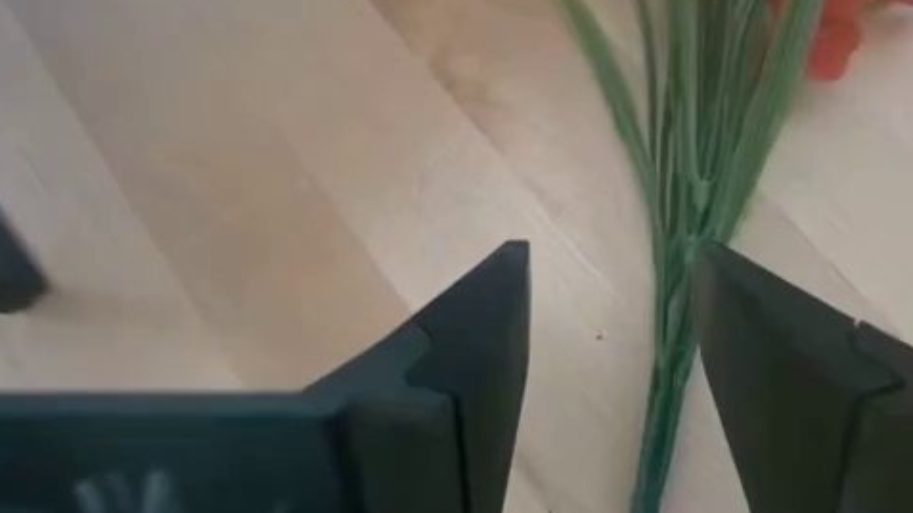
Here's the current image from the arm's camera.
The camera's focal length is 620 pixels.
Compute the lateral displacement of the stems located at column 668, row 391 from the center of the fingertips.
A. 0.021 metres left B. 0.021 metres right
B. 0.021 metres right
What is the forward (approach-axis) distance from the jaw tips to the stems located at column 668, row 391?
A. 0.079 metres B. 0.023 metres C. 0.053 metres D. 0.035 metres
D. 0.035 metres
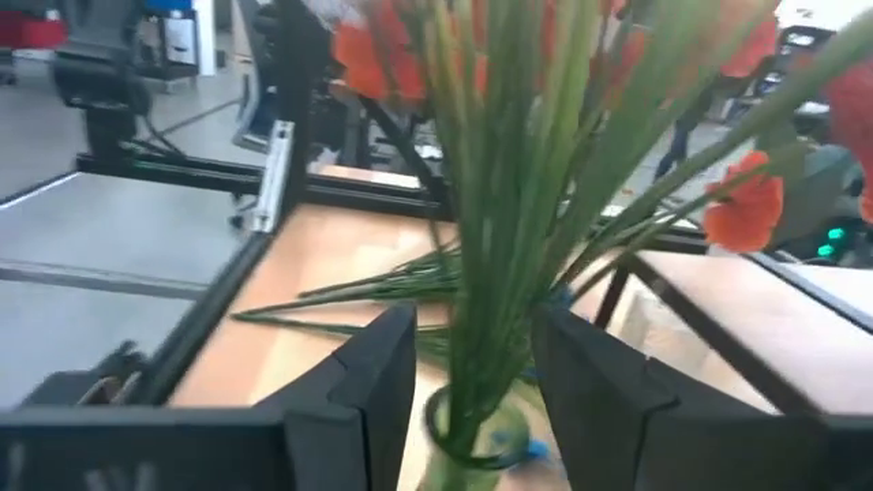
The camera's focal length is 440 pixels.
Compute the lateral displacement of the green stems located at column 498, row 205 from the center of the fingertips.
0.004 metres right.
